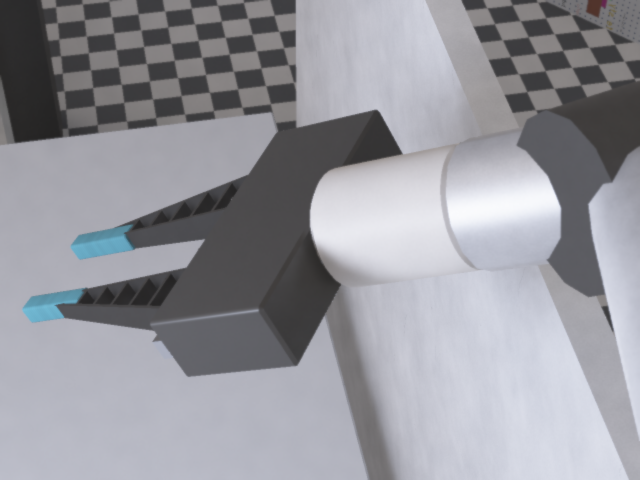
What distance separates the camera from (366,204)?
0.502m

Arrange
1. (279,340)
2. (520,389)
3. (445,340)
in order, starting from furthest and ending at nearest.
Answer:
(445,340), (520,389), (279,340)

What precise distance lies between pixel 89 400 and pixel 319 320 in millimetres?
572

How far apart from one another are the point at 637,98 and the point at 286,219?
158mm

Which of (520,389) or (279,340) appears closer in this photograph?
(279,340)

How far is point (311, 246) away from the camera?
51.9cm

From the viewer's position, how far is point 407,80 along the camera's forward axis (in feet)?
2.654

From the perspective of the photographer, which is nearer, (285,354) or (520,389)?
(285,354)

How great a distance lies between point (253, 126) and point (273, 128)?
20 mm

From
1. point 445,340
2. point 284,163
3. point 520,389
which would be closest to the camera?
point 284,163

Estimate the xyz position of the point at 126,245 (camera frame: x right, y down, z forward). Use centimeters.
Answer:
(-9.3, 0.3, 62.8)

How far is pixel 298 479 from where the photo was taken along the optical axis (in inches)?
39.39

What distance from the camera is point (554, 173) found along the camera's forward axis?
0.451m

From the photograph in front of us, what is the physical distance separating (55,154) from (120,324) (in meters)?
0.704

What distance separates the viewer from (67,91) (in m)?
2.258

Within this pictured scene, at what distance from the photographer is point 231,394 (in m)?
1.056

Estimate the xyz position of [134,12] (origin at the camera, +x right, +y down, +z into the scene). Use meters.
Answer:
(-0.343, -0.420, 2.416)

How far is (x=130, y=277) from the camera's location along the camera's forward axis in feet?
3.747

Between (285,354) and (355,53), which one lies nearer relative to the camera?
(285,354)

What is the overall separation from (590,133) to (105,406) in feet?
2.273

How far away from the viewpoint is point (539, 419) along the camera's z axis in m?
0.628

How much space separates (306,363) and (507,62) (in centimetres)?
136.0

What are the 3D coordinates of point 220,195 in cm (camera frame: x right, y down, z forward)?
(-4.7, -2.1, 61.4)
